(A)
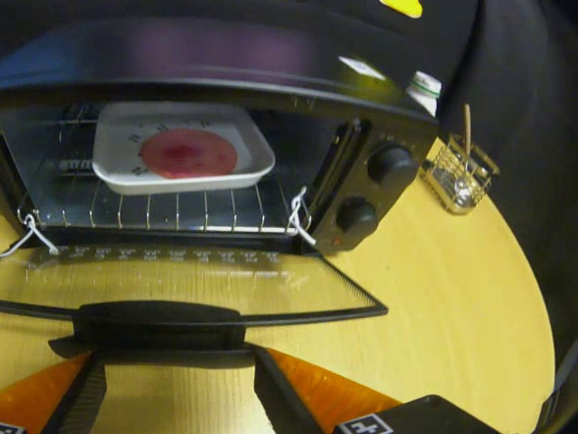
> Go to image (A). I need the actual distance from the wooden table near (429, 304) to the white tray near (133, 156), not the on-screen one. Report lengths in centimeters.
34.9cm.
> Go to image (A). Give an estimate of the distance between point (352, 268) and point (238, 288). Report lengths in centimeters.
12.6cm.
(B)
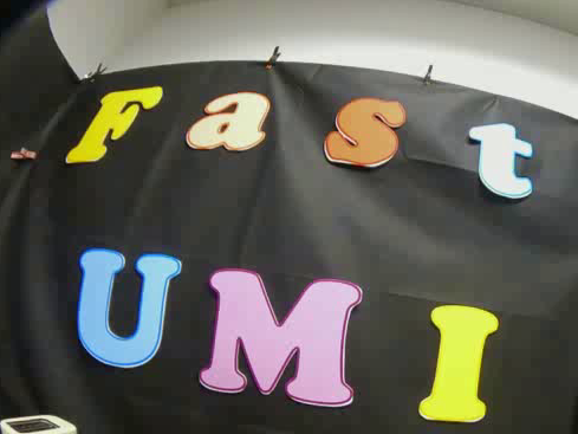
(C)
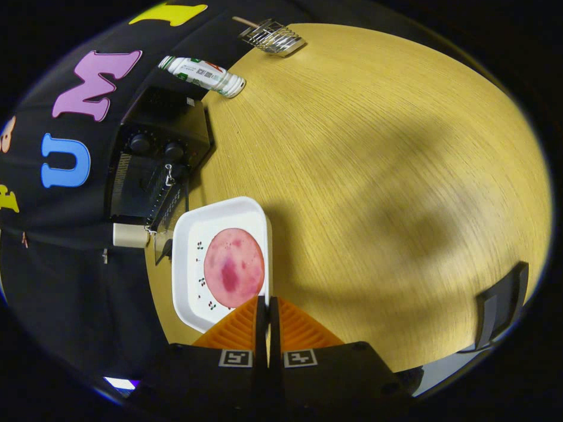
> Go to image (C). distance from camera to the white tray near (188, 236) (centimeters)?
24.3cm.
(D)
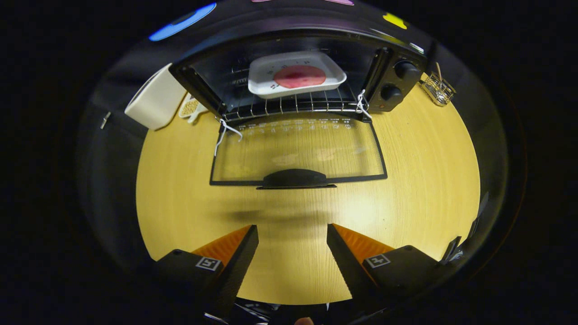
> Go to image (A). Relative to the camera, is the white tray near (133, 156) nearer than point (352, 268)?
Yep.
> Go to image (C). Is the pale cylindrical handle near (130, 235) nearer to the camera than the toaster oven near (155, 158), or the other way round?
The toaster oven.
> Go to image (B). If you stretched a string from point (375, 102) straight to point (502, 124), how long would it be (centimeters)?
39.0cm.
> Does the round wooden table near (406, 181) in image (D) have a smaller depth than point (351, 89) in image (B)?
Yep.
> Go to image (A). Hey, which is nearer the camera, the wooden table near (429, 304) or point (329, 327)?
Point (329, 327).
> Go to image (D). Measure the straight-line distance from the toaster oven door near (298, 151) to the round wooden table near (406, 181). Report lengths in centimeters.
21.6cm.
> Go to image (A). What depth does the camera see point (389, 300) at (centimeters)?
32.0cm.
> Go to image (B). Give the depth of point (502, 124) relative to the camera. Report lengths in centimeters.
102.1cm.
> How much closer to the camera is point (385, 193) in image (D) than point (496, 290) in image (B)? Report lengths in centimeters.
59.0cm.
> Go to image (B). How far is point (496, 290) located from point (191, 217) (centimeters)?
80.4cm.
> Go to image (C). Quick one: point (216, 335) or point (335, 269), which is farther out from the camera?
Point (335, 269).
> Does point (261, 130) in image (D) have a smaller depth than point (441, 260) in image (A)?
Yep.
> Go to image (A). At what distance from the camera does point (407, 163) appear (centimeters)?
22.2cm.
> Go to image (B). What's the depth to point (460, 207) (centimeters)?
92.1cm.
